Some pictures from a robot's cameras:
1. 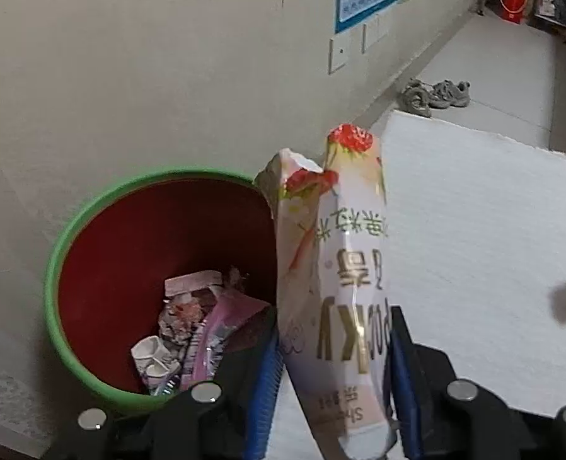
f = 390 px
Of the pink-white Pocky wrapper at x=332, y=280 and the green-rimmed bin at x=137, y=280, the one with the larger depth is the green-rimmed bin.
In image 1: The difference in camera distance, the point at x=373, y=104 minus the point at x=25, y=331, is 726 mm.
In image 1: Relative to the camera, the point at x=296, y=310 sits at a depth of 99 mm.
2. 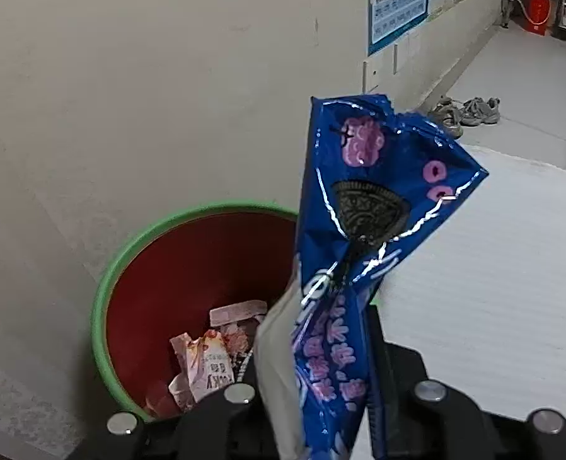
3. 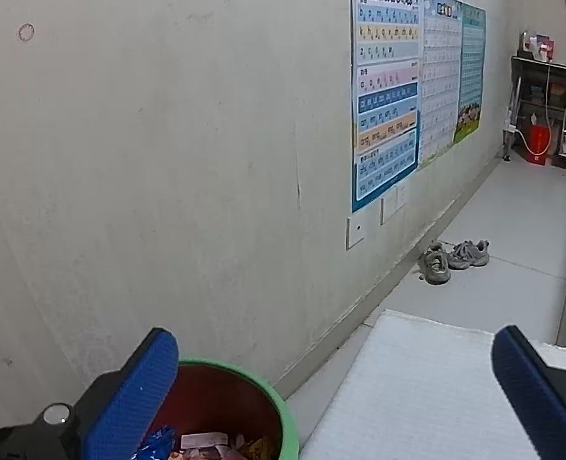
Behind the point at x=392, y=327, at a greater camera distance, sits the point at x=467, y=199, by 1238 mm.
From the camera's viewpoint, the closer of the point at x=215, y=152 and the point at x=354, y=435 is the point at x=354, y=435.
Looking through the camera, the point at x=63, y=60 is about 357 mm away.
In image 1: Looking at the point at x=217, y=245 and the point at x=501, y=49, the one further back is the point at x=501, y=49.
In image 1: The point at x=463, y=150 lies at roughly 408 mm from the camera.
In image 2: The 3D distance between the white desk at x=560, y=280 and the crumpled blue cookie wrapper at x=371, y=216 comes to 315 mm.
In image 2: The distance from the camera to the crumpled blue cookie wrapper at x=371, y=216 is 97 mm.
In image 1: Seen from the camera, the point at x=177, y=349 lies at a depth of 404 mm.
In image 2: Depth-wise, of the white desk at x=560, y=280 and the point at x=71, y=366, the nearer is the white desk at x=560, y=280.
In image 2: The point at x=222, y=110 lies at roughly 523 mm from the camera.
